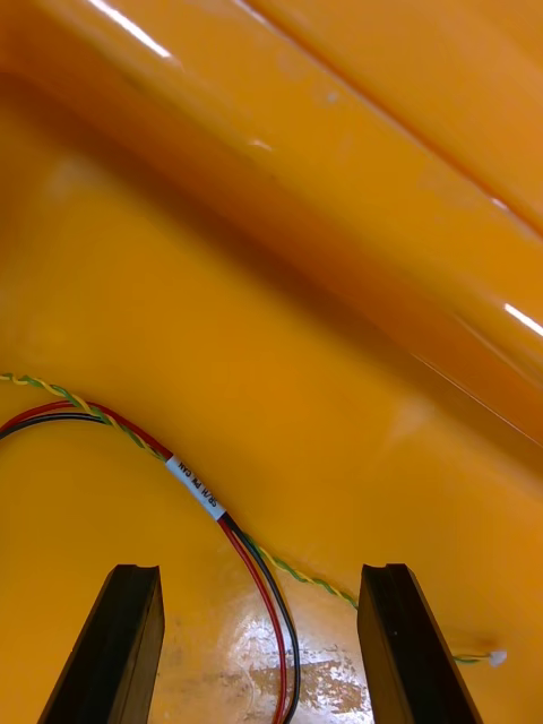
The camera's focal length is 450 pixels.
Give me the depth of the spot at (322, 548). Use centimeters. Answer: approx. 14.1 cm
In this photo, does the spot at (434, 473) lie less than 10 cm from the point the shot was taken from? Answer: nope
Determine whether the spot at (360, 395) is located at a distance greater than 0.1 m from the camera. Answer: yep
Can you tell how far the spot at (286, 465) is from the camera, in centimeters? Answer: approx. 13.5 cm
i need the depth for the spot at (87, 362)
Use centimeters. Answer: approx. 12.8 cm
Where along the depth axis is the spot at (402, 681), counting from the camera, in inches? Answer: approx. 2.9 in
